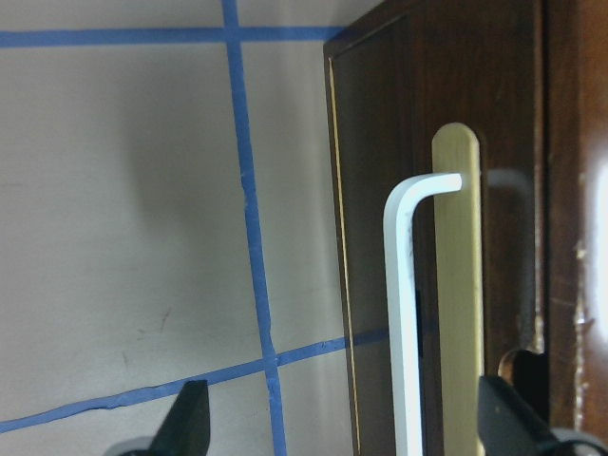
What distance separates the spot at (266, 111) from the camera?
0.313 meters
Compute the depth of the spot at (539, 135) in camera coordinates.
0.147 meters
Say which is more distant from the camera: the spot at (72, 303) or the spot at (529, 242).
the spot at (72, 303)
